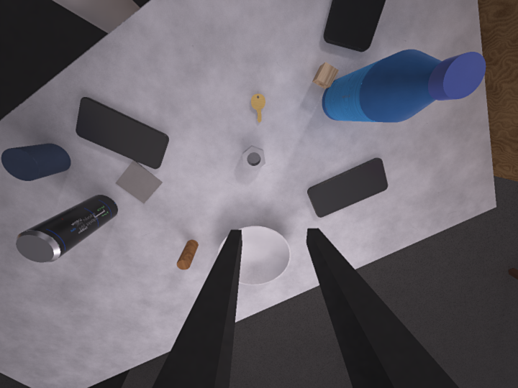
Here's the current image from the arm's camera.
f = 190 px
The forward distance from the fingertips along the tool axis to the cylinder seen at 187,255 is 19cm.
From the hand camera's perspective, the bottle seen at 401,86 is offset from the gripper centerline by 10cm up.
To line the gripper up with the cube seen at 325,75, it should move 9cm right and 13cm up.
